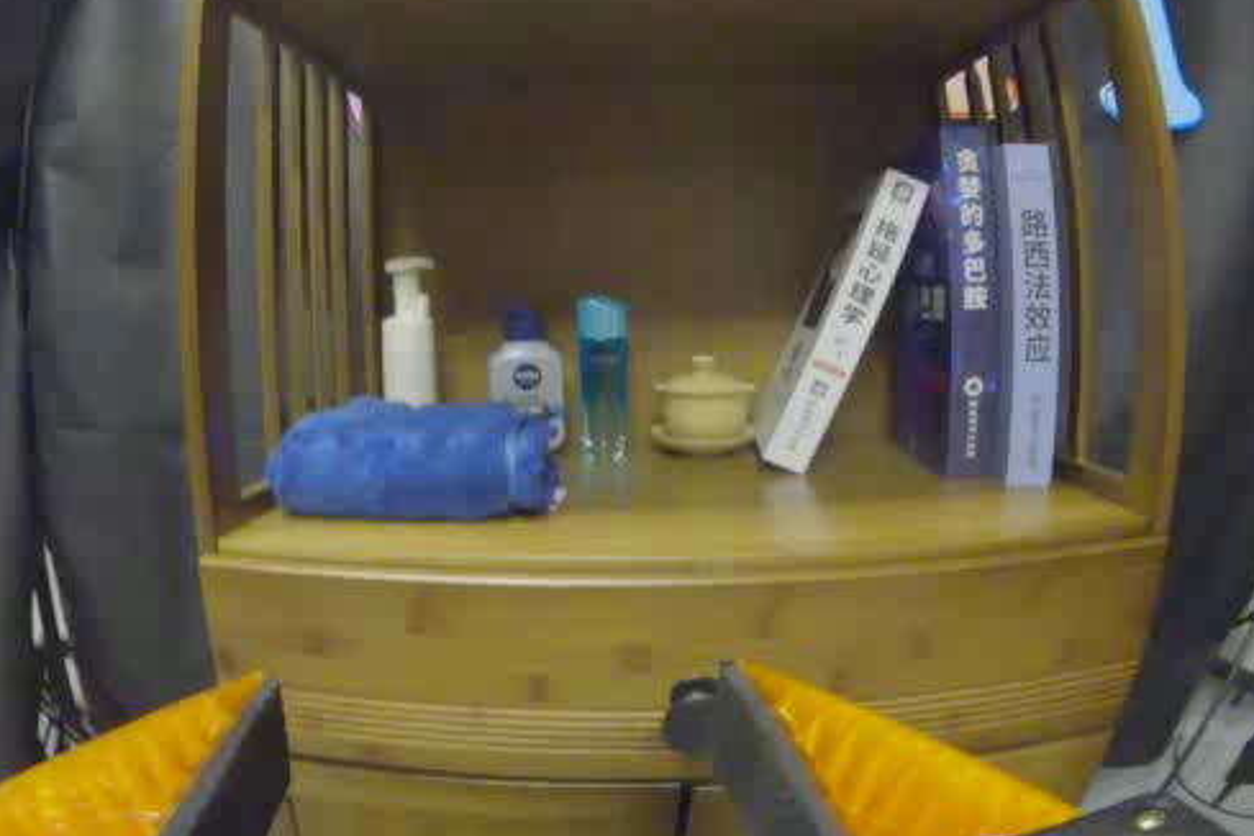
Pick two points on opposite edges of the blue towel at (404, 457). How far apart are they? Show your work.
True size ≈ 16.9 cm
Opposite edges: (273, 457), (555, 457)
Apparent size = 555 - 273 = 282 px
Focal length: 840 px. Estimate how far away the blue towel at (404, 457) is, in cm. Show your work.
Depth = focal length * true size / apparent size = 840 * 16.9 / 282 = 50.3 cm
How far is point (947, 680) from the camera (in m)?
0.376
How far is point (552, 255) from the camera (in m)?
0.765
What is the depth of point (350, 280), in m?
0.706
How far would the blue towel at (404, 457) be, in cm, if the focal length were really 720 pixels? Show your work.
Depth = focal length * true size / apparent size = 720 * 16.9 / 282 = 43.1 cm
